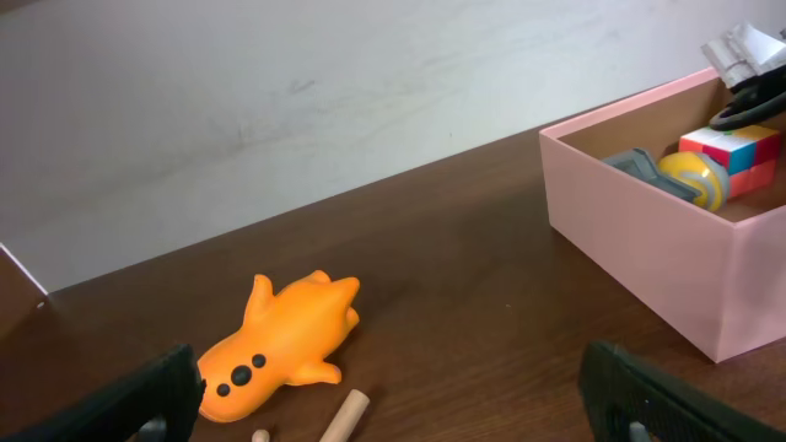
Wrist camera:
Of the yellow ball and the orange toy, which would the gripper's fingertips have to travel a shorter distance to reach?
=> the orange toy
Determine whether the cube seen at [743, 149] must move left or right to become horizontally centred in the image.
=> left
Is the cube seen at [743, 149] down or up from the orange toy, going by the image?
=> up
